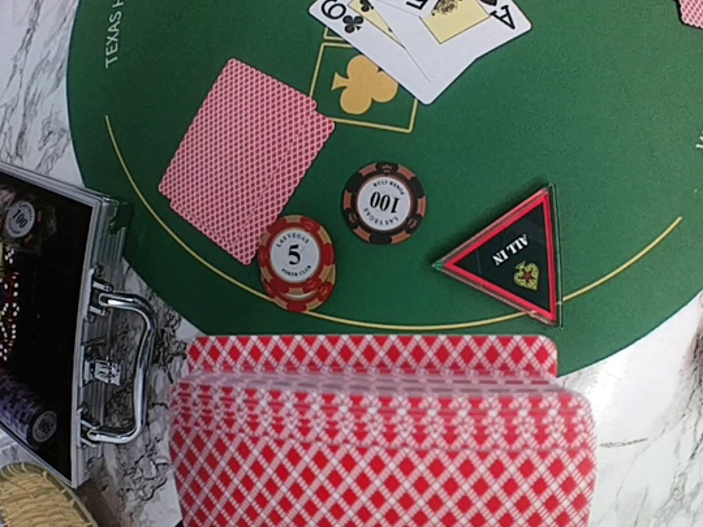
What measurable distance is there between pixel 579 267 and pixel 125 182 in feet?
0.862

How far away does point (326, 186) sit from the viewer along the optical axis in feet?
0.717

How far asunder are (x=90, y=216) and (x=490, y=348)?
23.3cm

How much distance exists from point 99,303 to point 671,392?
12.75 inches

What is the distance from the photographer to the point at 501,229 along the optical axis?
196mm

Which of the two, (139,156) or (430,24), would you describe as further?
(139,156)

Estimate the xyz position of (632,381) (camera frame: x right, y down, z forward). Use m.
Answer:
(0.146, 0.060, 0.190)

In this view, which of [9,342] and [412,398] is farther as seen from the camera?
[9,342]

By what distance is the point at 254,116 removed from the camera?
0.225m

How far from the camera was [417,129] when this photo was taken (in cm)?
20.6

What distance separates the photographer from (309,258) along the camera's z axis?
8.51 inches

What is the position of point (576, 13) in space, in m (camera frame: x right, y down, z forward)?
(0.115, -0.131, 0.183)

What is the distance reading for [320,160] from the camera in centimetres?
21.8

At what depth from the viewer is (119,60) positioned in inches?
9.68

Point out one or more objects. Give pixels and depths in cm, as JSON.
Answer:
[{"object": "round green felt mat", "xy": [613, 117], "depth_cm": 18.3}]

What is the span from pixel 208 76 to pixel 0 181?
0.563ft

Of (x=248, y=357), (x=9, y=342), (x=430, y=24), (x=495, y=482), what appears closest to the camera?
(x=495, y=482)

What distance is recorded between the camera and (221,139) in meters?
0.230
